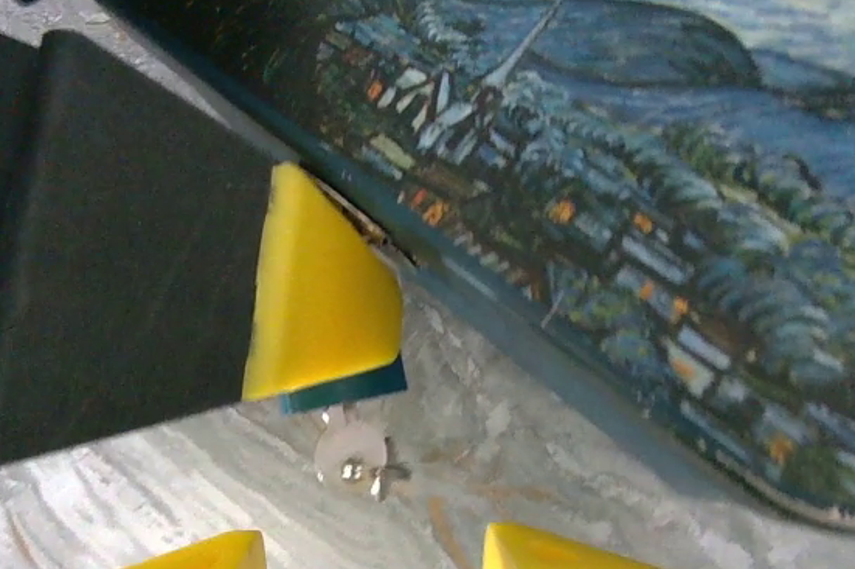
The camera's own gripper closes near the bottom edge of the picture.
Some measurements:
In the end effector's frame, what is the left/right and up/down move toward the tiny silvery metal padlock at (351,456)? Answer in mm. In the gripper's frame, pointing the fingers straight at the tiny silvery metal padlock at (351,456) calls for a shift of 5 mm left and 31 mm down.
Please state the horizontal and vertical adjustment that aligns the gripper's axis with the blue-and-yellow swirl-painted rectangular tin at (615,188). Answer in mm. Move the gripper 34 mm right and 53 mm up.
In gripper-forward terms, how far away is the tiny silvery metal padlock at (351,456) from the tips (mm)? Around 66 mm to go.
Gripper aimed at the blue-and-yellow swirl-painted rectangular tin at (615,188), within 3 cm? No.
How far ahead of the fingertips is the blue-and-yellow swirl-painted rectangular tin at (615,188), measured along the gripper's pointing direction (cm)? Still 1.6 cm.
